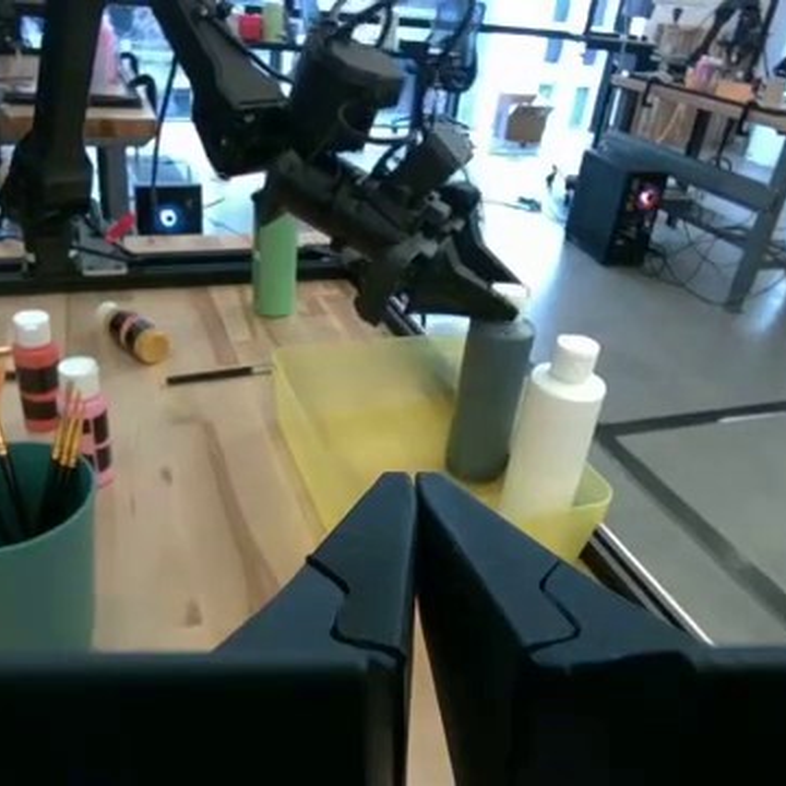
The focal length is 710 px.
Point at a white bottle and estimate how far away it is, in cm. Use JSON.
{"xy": [566, 391], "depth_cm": 45.1}
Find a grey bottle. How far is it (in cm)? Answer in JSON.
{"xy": [498, 339], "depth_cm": 51.5}
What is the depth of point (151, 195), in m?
2.23
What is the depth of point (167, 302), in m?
0.83
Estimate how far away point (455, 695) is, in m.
0.08
